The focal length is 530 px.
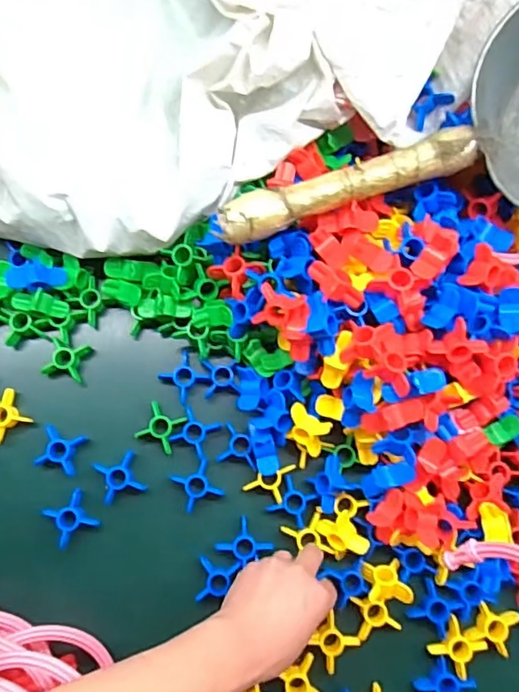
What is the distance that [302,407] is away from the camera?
528mm

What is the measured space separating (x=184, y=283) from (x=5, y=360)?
0.224m

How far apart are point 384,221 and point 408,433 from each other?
0.207m

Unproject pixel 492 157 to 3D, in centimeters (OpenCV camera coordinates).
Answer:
(21.5, -17.4, 49.3)

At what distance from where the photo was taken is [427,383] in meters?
0.478

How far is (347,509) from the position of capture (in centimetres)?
52.9

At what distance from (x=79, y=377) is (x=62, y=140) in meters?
0.235

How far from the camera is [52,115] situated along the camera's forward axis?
1.657ft

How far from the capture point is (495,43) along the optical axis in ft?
1.541

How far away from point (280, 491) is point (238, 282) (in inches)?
8.43

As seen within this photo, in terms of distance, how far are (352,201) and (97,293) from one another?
283mm

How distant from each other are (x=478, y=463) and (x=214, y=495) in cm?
27.2

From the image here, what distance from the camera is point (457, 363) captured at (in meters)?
0.479

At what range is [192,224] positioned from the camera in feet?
1.782

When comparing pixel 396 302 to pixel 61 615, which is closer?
pixel 396 302

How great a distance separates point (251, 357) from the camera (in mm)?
541

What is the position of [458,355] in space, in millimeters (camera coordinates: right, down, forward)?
(177, 8, 475)

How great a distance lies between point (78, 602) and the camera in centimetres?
52.9

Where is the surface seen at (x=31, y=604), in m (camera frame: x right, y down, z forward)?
(-0.226, 0.255, 0.528)

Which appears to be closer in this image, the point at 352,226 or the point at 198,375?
the point at 352,226

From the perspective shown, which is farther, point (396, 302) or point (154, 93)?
point (154, 93)
